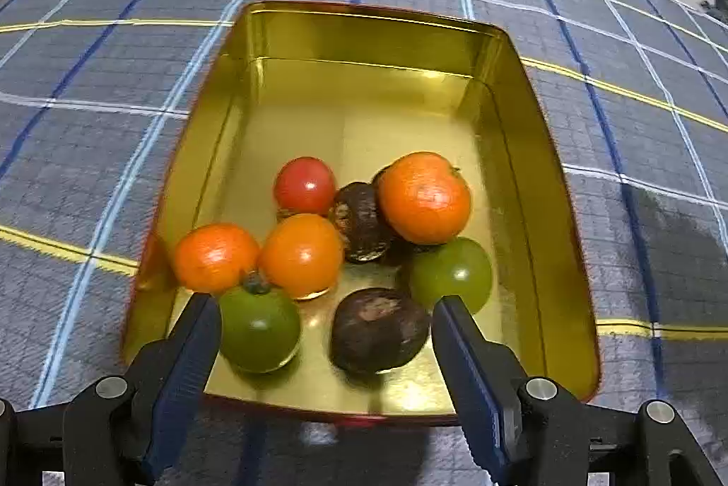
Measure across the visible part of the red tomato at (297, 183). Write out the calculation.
Actual span ≈ 2.9 cm
Edges: (275, 182), (336, 187)
Span in pixels = √((336 − 275)² + (187 − 182)²) = 61 px
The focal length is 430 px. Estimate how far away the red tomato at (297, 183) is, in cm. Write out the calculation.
Depth = focal length × actual span / span in pixels = 430 × 2.9 / 61 = 20.4 cm
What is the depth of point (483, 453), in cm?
6.9
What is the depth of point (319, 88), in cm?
28.2
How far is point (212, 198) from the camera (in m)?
0.23
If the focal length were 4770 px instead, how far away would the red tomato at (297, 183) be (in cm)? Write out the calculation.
Depth = focal length × actual span / span in pixels = 4770 × 2.9 / 61 = 226.8 cm
